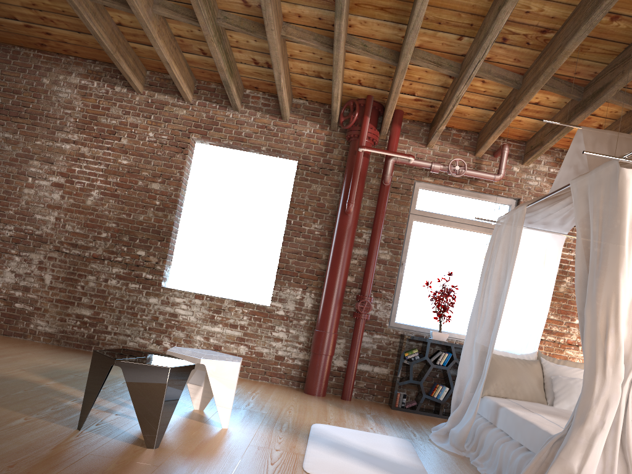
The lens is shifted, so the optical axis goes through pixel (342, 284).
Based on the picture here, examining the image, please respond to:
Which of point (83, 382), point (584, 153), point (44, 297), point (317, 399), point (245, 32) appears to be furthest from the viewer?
point (44, 297)

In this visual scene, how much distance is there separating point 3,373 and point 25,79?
3.85m

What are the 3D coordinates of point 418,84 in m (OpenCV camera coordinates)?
(0.77, -2.06, 5.60)

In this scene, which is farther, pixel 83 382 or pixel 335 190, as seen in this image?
pixel 335 190

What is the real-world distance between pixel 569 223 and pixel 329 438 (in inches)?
118

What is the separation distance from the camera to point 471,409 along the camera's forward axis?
4.55 m

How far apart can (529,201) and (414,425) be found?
2.40 metres

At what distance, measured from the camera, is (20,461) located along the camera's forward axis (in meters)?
2.64

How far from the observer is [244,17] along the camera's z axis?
4953 millimetres

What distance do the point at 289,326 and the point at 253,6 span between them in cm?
335

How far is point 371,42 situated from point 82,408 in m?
3.87

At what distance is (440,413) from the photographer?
610 centimetres

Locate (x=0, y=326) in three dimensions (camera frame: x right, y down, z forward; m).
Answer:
(-3.97, 0.49, 6.30)

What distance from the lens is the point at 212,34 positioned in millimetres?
4851

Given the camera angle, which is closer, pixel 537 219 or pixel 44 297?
pixel 537 219

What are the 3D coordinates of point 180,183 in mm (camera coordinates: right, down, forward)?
(-1924, -1186, 6426)

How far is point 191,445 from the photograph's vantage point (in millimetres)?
3405

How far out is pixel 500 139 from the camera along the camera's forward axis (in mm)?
6548

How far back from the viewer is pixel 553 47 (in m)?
4.36

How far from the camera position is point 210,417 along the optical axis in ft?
13.8

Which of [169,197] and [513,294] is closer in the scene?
[513,294]

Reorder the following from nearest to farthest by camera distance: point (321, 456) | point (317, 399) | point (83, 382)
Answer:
point (321, 456)
point (83, 382)
point (317, 399)

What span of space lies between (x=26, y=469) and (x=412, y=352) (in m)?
4.23
